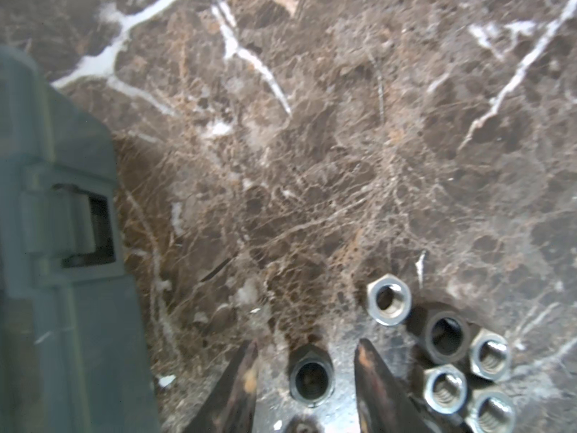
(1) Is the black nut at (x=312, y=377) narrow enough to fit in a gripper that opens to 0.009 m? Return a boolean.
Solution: false
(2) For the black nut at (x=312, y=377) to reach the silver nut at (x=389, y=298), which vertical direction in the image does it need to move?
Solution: up
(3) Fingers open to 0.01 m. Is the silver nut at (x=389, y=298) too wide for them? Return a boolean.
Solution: true
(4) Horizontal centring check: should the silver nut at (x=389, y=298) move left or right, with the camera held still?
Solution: left
